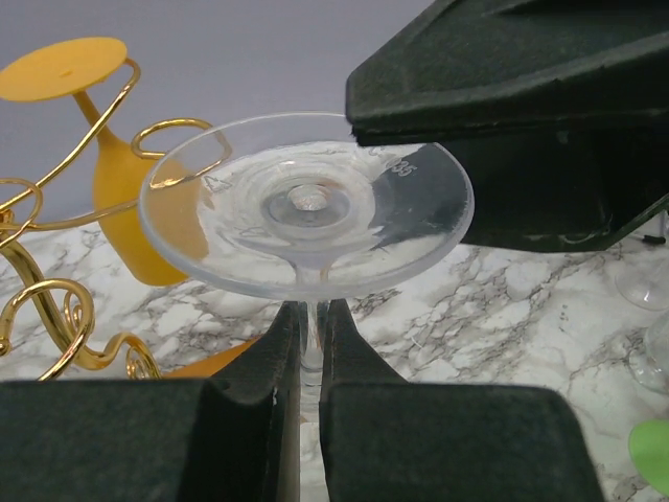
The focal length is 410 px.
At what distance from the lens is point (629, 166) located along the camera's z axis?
0.372ft

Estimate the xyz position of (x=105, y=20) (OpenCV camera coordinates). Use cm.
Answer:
(-28.1, -28.4, 48.8)

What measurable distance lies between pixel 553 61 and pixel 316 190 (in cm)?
5.6

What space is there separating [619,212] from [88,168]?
0.692 m

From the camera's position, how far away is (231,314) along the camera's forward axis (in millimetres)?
530

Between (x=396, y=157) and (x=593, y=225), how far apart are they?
0.210 ft

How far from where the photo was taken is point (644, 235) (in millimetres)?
581

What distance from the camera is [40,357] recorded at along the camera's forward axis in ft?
1.646

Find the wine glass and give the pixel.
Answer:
(305, 203)

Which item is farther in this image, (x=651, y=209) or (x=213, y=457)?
(x=651, y=209)

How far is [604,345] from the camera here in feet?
1.583

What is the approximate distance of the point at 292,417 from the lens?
74 mm

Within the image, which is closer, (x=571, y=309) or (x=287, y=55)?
(x=571, y=309)

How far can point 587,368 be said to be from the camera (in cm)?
46.6

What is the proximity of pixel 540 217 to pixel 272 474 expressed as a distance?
0.329 ft

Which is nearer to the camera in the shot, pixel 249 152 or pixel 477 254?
pixel 249 152

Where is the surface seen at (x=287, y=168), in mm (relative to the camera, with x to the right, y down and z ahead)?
(-13, -22, 104)

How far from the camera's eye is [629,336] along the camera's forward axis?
48.9cm
